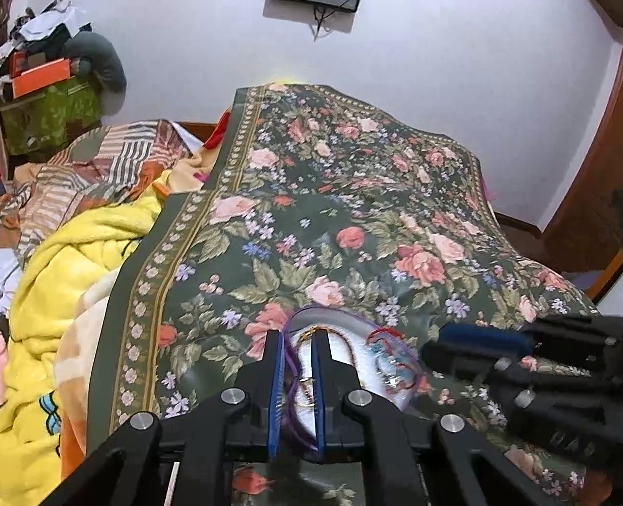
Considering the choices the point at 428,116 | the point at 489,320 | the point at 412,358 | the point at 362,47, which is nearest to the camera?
the point at 412,358

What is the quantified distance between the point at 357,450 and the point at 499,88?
189.9cm

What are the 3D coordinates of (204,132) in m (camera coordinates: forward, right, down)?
(0.825, -0.327, -0.375)

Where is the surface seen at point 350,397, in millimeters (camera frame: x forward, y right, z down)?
(75, 11, 40)

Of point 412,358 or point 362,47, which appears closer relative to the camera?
point 412,358

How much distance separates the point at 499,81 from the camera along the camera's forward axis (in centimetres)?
123.9

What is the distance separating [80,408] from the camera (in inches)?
6.23

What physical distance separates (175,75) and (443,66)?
1.366 m

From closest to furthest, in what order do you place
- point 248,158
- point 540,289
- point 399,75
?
point 540,289 < point 248,158 < point 399,75

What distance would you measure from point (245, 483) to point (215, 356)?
90mm

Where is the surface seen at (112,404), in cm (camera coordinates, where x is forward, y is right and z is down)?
(16.7, -15.1, 11.4)

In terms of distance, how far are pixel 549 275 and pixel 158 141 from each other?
1020 millimetres

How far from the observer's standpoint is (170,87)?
122.8 centimetres

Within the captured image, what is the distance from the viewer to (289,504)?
0.124m

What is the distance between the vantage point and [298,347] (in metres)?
0.187

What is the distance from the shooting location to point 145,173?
0.719m

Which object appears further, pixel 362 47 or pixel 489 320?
pixel 362 47

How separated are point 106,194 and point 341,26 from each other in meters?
1.241

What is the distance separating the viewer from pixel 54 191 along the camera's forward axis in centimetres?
48.3

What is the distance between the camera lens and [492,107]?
4.441 ft

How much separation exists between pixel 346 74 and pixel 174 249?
1377mm

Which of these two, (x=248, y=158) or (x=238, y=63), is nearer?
(x=248, y=158)

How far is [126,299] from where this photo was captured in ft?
0.697
